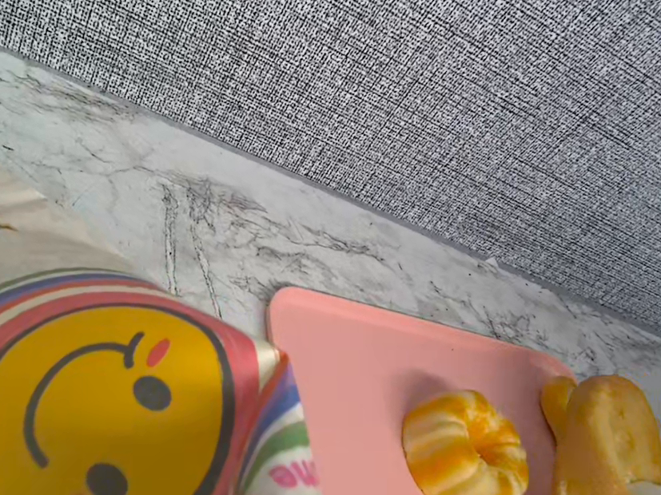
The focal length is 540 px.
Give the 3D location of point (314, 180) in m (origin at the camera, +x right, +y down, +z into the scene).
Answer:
(-0.023, -0.074, 0.638)

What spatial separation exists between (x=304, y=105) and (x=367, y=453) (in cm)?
32.6

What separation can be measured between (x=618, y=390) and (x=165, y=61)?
1.561ft

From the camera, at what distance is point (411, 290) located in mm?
582

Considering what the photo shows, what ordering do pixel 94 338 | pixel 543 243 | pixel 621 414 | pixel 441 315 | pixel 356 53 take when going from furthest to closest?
pixel 543 243, pixel 441 315, pixel 356 53, pixel 621 414, pixel 94 338

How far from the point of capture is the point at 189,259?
0.43m

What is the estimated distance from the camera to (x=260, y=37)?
0.51m

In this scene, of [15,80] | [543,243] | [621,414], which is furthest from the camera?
[543,243]

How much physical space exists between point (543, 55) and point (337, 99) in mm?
203

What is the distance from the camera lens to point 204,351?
124 millimetres

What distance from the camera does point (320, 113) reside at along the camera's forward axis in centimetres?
57.8

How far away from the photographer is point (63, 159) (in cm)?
40.7

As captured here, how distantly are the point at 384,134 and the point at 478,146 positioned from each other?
10.7 centimetres

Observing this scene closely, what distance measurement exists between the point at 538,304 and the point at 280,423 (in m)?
0.66

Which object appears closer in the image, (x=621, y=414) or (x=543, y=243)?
(x=621, y=414)

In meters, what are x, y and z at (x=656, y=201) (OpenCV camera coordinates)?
(0.383, -0.055, 0.734)

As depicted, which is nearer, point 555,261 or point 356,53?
point 356,53

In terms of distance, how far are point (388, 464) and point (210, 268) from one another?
0.640 feet

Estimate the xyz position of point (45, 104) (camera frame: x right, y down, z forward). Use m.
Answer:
(-0.251, -0.117, 0.429)

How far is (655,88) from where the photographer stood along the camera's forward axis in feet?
2.03

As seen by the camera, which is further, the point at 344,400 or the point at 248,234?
the point at 248,234

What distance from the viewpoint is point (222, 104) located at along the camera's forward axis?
550 millimetres

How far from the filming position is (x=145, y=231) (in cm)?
41.5
